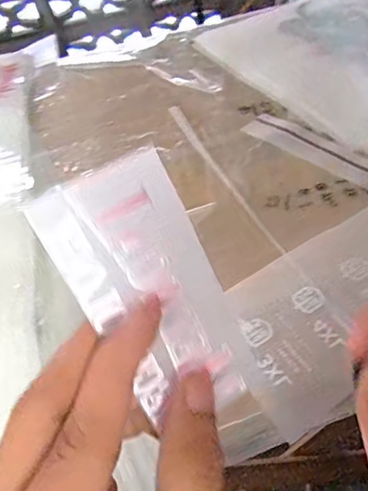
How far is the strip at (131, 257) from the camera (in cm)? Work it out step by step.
Endpoints: (103, 165), (222, 408)
Physical size ≈ 8.8 cm
Size in the image = sqrt((222 - 103)^2 + (408 - 165)^2) = 271 px
Focal length ≈ 490 px
Depth = focal length * physical size / size in the image = 490 * 8.8 / 271 = 15.9 cm
